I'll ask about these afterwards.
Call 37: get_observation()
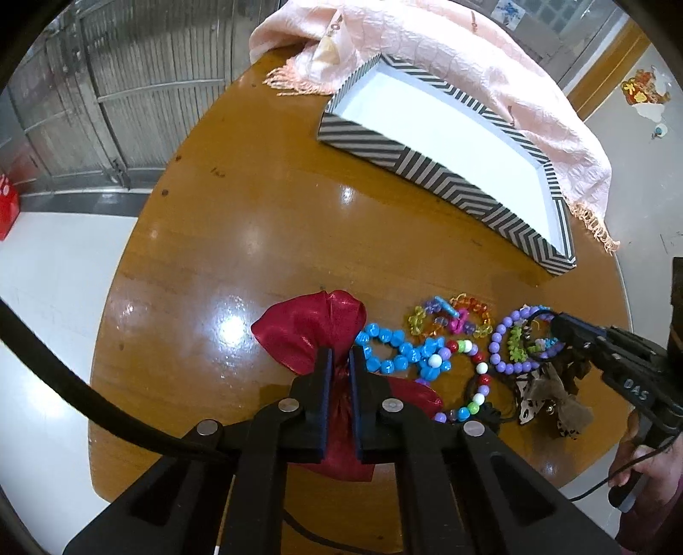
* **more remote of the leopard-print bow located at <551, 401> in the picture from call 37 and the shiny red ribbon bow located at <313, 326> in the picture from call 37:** leopard-print bow
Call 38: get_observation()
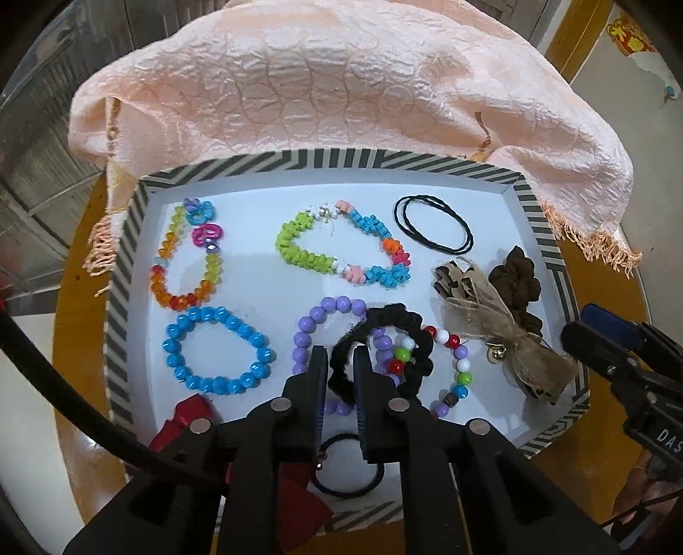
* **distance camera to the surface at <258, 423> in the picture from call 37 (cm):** 7
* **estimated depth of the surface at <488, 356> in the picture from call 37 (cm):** 19
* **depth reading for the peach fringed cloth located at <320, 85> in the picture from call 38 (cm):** 15
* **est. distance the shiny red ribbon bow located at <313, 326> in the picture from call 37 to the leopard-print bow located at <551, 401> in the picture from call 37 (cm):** 25
